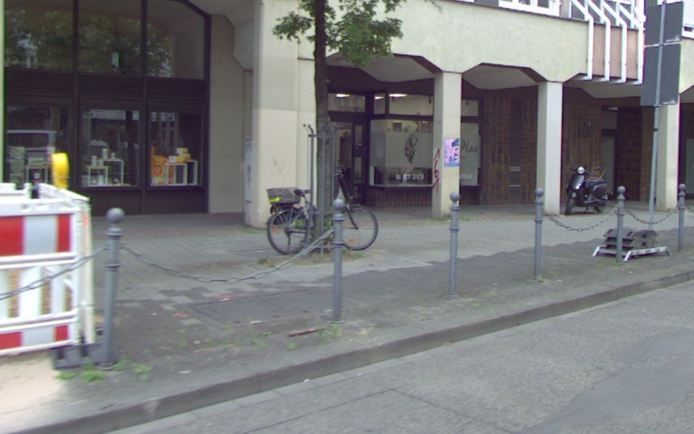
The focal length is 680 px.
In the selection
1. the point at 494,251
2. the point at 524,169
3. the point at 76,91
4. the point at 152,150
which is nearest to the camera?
the point at 494,251

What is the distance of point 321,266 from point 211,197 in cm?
667

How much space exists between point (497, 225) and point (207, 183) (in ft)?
20.1

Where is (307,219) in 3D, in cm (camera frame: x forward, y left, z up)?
(970, 56, -3)

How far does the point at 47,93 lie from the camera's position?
12.9m

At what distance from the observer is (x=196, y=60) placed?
15.8 m

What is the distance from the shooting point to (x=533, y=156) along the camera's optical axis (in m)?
19.2

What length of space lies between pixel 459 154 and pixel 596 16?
183 inches

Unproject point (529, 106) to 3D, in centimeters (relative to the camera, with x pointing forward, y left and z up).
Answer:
(1901, -511, 298)

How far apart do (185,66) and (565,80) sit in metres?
9.21

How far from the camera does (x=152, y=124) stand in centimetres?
1431

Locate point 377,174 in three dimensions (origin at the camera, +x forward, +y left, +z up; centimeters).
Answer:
(2080, -92, 127)

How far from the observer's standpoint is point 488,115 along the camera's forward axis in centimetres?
1828

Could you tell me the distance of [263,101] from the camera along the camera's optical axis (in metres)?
12.1

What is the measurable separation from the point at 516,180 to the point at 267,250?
434 inches

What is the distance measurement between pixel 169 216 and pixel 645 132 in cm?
1553

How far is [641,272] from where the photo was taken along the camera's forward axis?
344 inches

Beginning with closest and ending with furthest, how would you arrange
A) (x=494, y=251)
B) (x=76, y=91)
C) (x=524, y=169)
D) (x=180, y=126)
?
(x=494, y=251), (x=76, y=91), (x=180, y=126), (x=524, y=169)

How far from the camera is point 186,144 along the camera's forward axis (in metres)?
14.7

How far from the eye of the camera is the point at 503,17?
15.0 metres

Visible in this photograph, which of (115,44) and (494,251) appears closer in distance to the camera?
(494,251)

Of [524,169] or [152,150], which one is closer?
[152,150]
